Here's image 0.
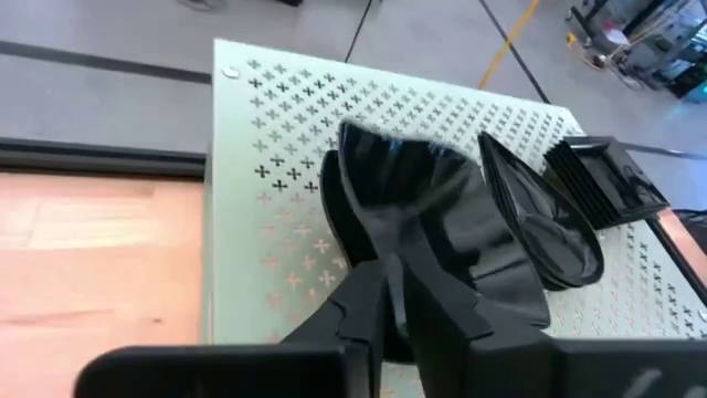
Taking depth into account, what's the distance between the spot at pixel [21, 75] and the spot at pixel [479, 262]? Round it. ~68 inches.
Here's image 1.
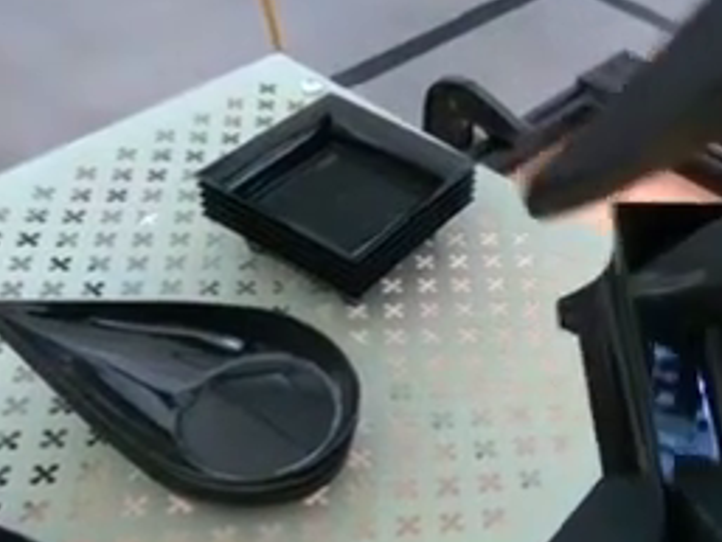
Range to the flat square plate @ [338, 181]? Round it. ~12 inches.
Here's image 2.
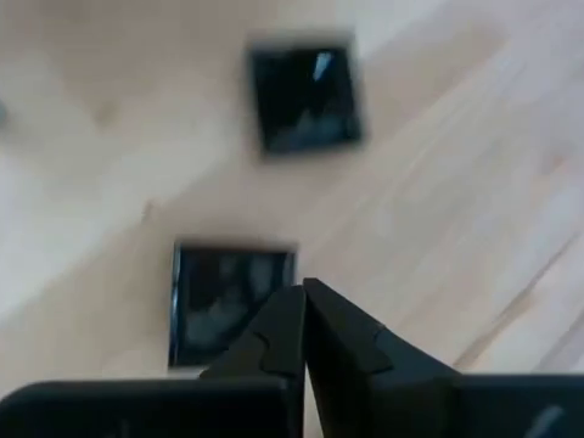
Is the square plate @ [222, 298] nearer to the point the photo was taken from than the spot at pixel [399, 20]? Yes.
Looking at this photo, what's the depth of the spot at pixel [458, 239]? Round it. ~10 inches.
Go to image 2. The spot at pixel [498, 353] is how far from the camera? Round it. ~10 inches.
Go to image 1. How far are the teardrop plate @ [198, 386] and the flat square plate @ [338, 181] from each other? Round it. ~4 inches.
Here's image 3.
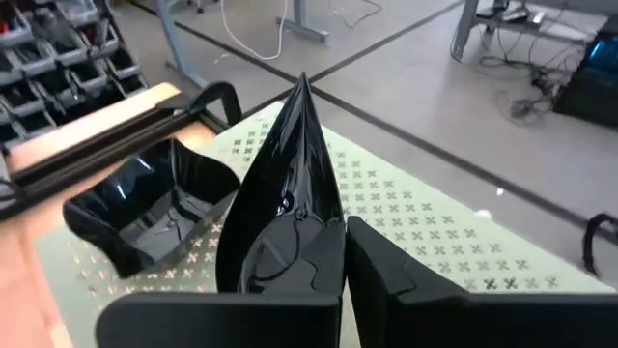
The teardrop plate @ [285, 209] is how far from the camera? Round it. ~5 inches.
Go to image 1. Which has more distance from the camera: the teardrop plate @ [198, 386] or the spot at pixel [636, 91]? The teardrop plate @ [198, 386].
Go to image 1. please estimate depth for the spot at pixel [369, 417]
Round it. ~10 inches.
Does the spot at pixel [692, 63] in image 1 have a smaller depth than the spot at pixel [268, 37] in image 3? Yes.
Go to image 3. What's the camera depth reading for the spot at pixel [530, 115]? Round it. ~73 inches.
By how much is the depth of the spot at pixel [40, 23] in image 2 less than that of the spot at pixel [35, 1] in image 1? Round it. 92 inches.
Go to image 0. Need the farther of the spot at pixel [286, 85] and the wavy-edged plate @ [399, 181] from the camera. The spot at pixel [286, 85].
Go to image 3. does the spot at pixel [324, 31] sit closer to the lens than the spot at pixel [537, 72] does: No.
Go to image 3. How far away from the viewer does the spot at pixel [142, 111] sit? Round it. ~23 inches.
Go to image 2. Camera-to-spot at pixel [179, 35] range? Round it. ~8 inches.
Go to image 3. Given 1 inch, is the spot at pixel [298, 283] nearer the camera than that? No.
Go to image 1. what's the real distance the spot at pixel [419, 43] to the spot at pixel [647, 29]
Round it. ~26 inches.
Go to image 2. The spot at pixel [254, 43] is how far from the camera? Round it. ~8 inches.
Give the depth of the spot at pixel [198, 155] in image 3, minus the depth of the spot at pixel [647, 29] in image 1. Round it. -89 inches.
